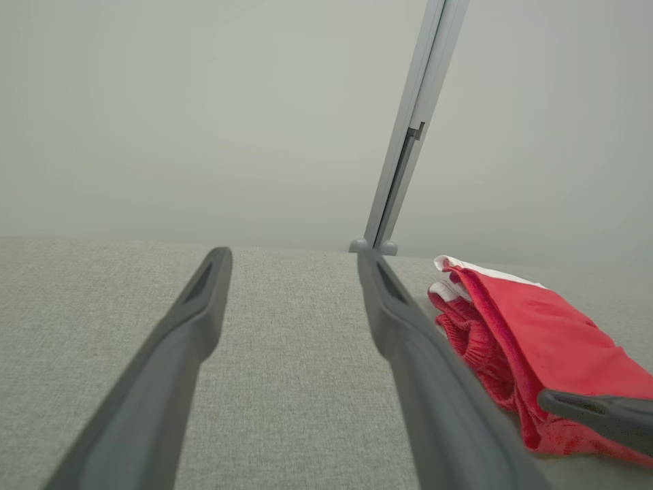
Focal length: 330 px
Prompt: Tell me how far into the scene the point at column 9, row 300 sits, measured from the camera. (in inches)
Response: approximately 10.3 in

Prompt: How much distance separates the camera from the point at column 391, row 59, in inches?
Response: approximately 22.9 in

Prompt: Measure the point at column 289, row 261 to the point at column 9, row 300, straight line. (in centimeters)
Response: approximately 26.6 cm

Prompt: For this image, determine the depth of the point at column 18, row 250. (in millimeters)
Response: approximately 333 mm

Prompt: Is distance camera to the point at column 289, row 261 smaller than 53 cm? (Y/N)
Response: Y

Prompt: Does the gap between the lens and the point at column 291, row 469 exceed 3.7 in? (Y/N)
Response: Y

